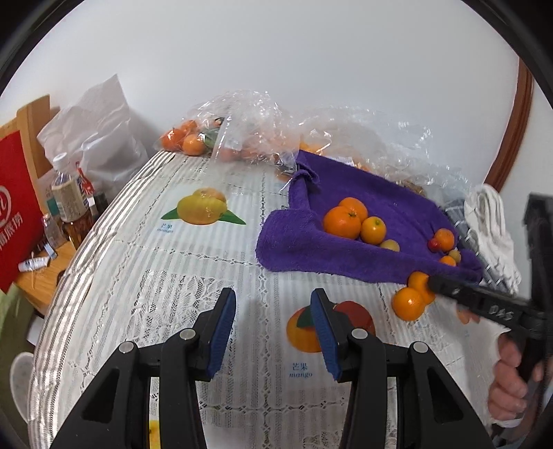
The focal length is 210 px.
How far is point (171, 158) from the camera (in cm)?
29.0
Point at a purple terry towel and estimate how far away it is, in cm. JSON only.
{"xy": [292, 242], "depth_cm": 17.6}
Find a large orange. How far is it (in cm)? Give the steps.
Pixel: (340, 222)
Endpoints: (324, 216), (361, 227)
Size in the image = sqrt((361 - 324)**2 + (227 - 216)**2) = 39 px
Physical size ~ 4.1 cm
Distance = focal length * physical size / size in the image = 210 * 4.1 / 39 = 22.1 cm
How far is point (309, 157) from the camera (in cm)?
32.3
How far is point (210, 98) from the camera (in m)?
0.357
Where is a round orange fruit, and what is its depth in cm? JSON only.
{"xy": [373, 228], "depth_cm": 22.2}
